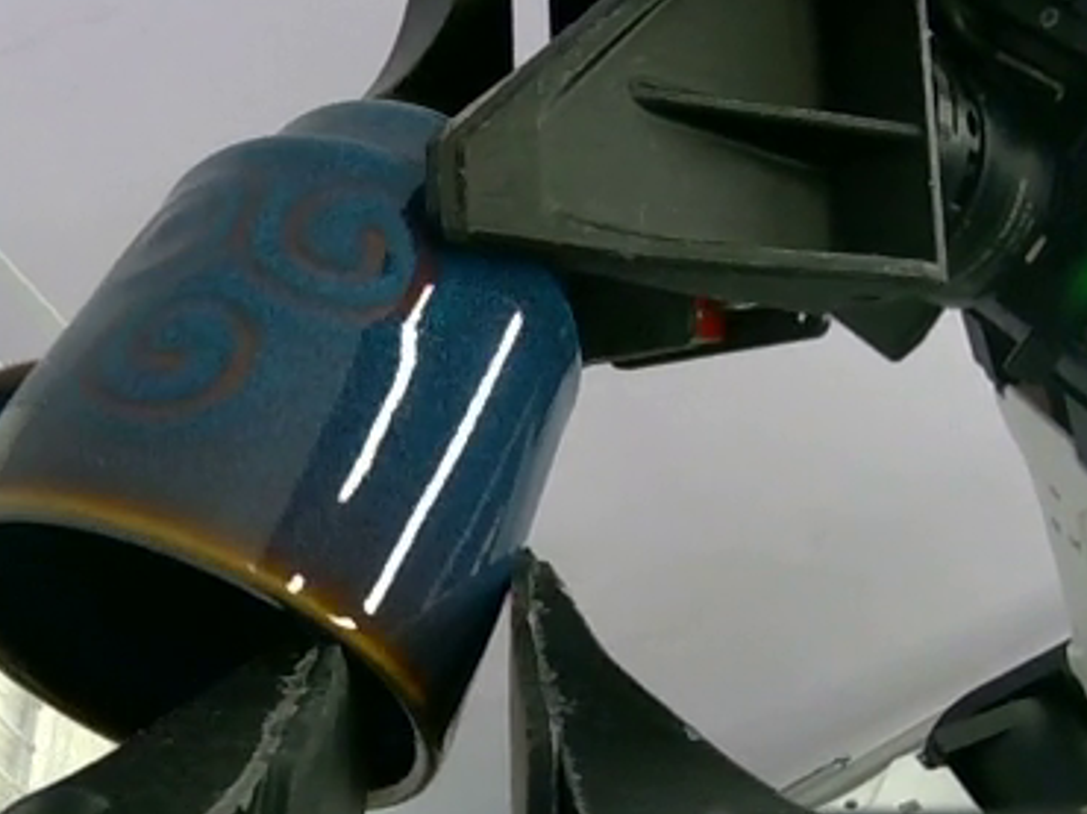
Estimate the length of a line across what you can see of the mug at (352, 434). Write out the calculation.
Real size ≈ 8.6 cm
Opposite edges: (56, 706), (535, 268)
Apparent size = √((535 - 56)² + (706 - 268)²) = 649 px
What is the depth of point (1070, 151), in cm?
27.2
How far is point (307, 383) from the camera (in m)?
0.121
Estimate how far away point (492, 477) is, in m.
0.132
